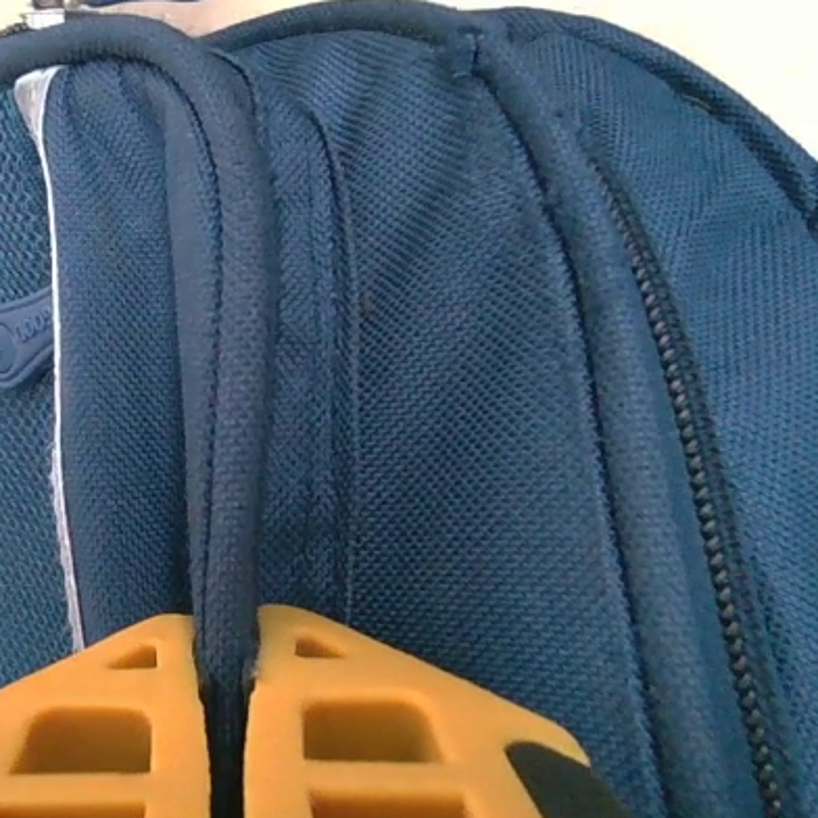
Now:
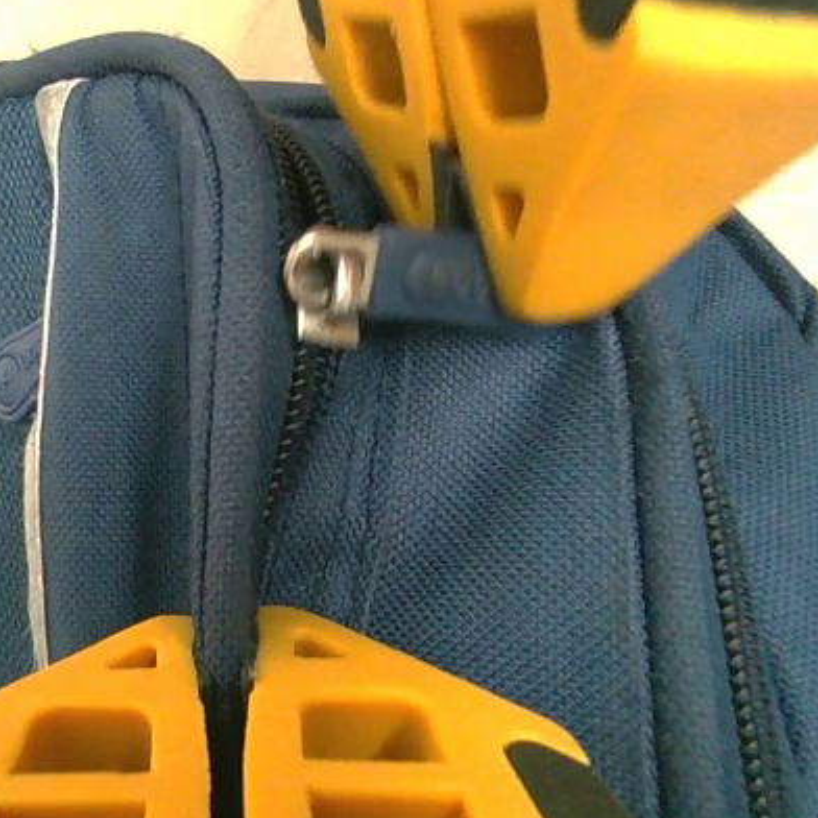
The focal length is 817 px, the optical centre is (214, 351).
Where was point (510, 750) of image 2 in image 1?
on the gripper
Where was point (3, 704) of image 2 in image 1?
on the gripper
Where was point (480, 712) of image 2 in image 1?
on the gripper
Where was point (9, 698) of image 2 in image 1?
on the gripper
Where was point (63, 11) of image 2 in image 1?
out of view
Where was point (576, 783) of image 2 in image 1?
on the gripper
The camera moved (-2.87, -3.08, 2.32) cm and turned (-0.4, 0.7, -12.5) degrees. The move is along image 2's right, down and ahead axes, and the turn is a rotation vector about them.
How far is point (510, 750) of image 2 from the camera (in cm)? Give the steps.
Match in image 1: it moves with the camera, so can't triangulate
Estimated depth ≈ 6.2 cm
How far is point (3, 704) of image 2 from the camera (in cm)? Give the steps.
Match in image 1: it moves with the camera, so can't triangulate
Estimated depth ≈ 7.0 cm
